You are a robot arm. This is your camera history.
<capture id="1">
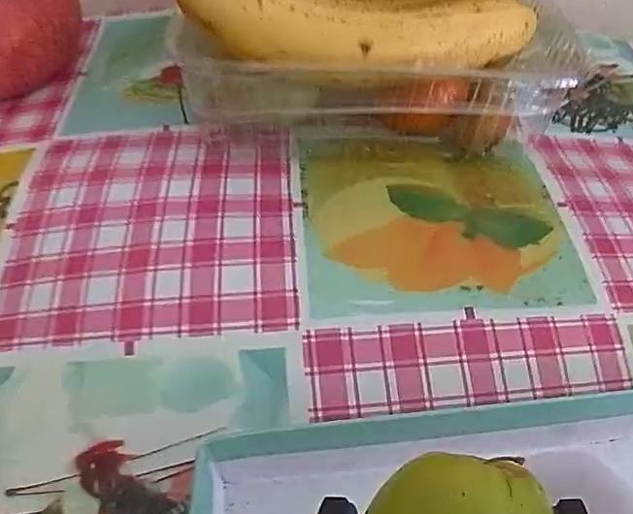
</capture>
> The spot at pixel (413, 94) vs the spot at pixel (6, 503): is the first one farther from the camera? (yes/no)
Yes.
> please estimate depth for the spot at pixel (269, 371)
19.8 cm.
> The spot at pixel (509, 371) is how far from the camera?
19.9 cm.
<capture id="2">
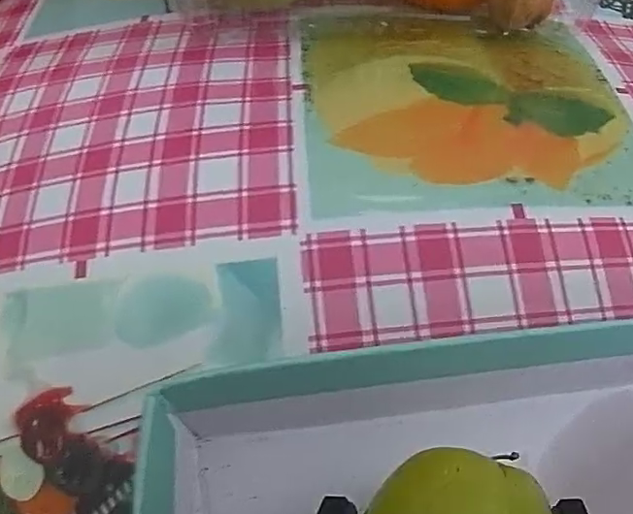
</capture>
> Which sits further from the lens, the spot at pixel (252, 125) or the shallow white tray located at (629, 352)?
The spot at pixel (252, 125).
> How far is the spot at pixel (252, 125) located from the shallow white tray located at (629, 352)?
12.6 cm.
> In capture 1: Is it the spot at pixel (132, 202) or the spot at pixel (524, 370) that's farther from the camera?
The spot at pixel (132, 202).
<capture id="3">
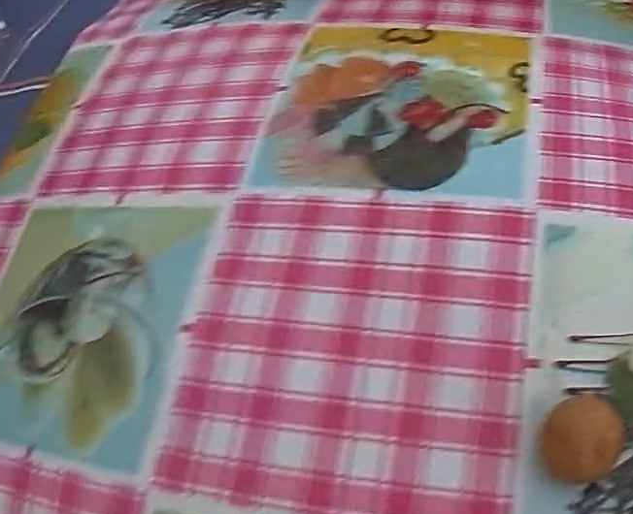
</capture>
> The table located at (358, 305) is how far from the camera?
21.3 cm.
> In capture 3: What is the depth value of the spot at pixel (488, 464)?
17.3 cm.
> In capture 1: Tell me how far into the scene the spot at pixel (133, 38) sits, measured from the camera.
34.1 cm.
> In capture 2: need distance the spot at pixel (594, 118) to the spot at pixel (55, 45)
21.2 cm.
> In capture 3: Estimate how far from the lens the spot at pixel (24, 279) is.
26.3 cm.
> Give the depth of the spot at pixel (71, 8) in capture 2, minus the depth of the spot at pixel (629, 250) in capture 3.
4.2 cm.
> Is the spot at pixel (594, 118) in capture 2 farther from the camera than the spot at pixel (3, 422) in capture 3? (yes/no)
No.
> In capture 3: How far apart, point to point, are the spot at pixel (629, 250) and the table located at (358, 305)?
10.2 cm.
